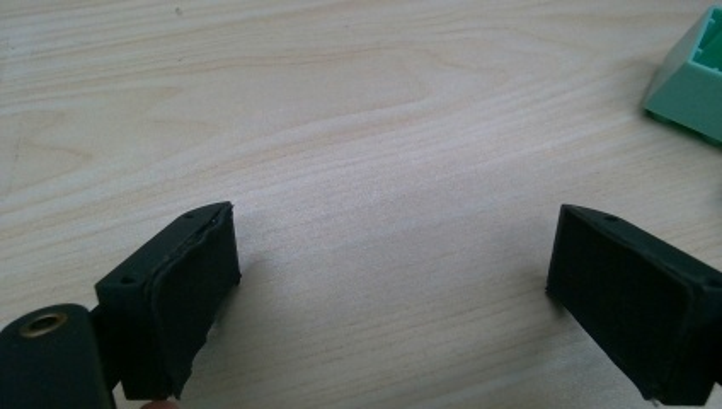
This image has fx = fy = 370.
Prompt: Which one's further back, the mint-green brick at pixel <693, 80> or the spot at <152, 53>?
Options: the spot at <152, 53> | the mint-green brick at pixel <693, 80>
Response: the spot at <152, 53>

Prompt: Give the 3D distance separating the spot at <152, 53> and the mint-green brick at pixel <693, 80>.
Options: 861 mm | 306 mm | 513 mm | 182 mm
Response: 182 mm

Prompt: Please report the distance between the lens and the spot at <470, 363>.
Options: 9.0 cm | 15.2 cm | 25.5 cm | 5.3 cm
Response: 9.0 cm

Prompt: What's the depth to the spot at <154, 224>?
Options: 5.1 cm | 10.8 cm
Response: 10.8 cm

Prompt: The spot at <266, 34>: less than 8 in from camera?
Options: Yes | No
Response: Yes

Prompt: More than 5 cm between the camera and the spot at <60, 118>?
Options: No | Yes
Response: Yes

